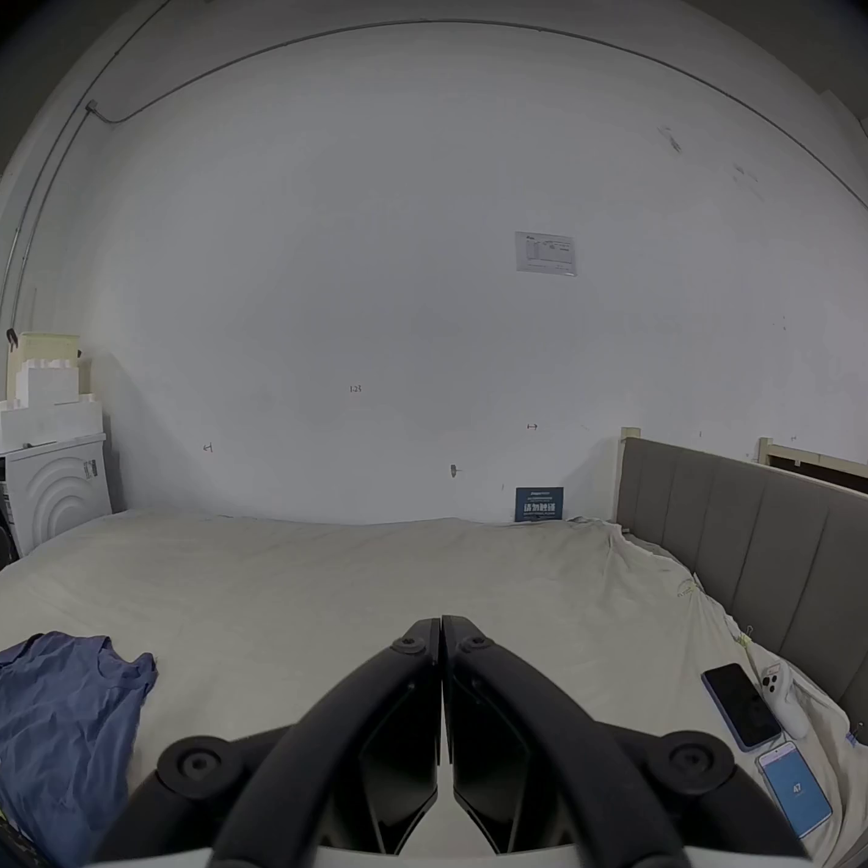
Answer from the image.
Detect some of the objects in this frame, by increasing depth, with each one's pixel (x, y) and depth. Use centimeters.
white paper sign: [536, 251]; 106.3 cm
dark blue box: [532, 504]; 122.8 cm

